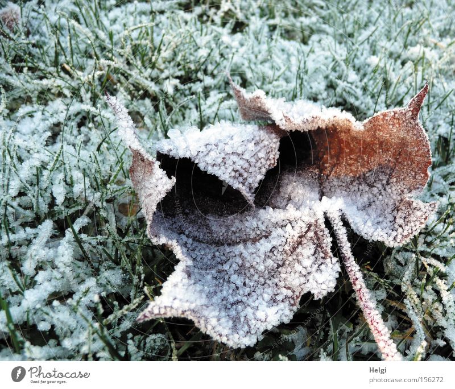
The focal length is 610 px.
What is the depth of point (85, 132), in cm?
25.8
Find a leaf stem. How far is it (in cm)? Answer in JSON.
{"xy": [363, 292], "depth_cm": 19.7}
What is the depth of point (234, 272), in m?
0.202
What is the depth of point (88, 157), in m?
0.250
